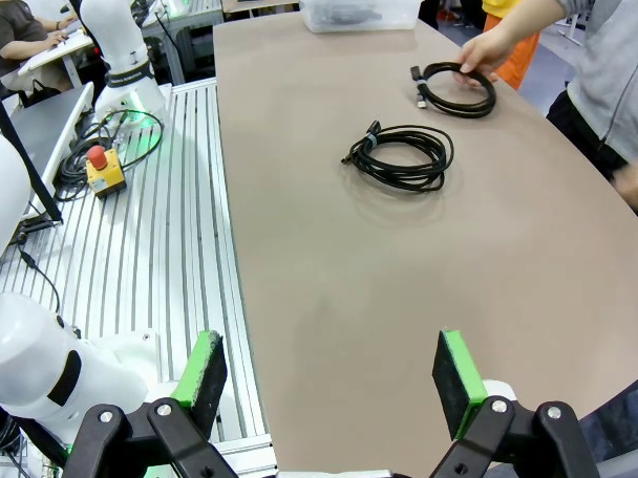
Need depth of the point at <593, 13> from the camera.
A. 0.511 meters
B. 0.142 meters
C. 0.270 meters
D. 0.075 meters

A

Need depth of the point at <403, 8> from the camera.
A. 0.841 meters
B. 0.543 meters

A

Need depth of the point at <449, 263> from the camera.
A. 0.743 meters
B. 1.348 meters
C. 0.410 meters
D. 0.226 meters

C

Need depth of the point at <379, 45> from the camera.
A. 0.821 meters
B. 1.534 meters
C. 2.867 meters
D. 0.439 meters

A

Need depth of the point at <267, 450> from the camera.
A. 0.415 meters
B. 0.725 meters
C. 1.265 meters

A

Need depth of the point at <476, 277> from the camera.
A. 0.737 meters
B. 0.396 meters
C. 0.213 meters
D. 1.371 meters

B

